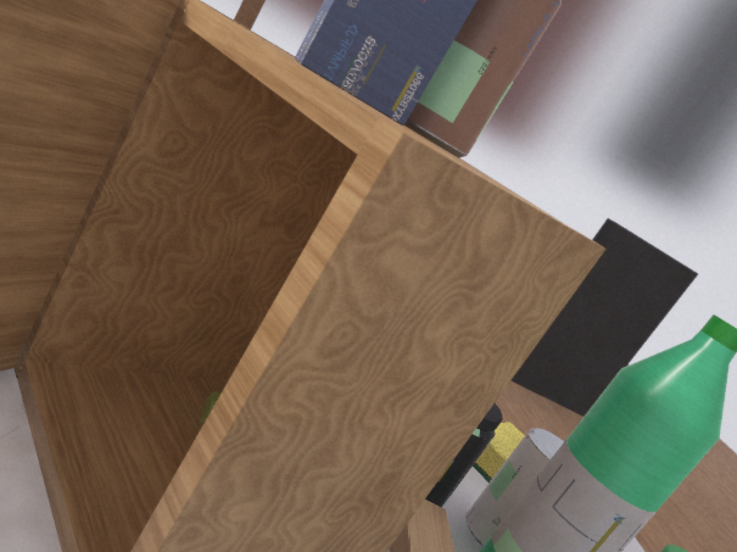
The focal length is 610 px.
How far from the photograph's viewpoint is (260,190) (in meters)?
0.502

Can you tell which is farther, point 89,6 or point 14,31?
point 89,6

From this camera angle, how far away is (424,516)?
549 mm

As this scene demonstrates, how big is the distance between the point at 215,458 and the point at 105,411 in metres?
0.225

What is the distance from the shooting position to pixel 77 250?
44.2cm

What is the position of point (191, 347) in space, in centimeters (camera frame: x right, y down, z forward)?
(-15.9, 6.5, 55.2)

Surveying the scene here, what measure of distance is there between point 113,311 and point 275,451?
24.7 cm

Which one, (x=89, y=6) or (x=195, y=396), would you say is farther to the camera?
(x=195, y=396)

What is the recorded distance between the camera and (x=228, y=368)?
592 mm

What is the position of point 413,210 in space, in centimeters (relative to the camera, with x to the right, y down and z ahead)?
(1.9, -2.8, 26.6)

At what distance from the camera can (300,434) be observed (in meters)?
0.309

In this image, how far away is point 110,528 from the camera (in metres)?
0.376

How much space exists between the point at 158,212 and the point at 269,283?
0.132 m

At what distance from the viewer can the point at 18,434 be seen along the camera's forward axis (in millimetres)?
423

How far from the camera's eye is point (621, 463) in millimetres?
484

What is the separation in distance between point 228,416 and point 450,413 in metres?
0.157

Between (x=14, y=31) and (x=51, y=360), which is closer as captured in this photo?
(x=14, y=31)
